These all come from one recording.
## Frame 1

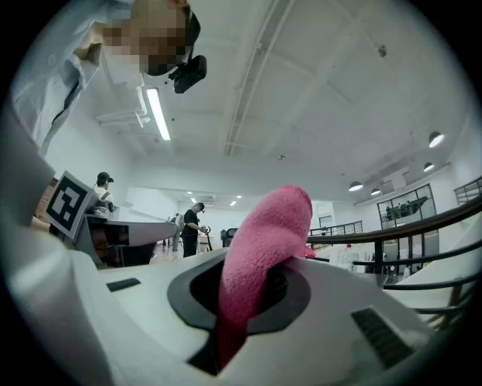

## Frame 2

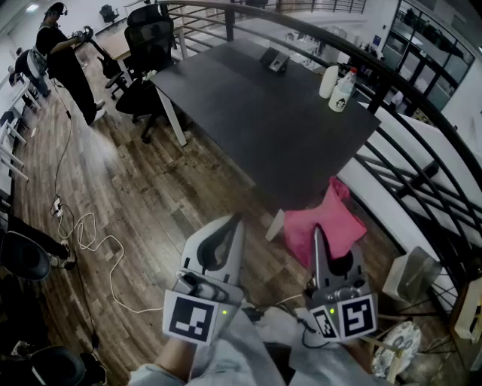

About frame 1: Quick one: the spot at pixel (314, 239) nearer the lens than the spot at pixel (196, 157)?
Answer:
Yes
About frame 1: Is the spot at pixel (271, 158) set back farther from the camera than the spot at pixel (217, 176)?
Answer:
Yes
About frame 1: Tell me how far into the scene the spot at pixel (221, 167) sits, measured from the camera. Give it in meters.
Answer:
3.43
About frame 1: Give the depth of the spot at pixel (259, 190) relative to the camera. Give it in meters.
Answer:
3.59
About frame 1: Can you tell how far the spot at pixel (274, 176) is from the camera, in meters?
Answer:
3.81
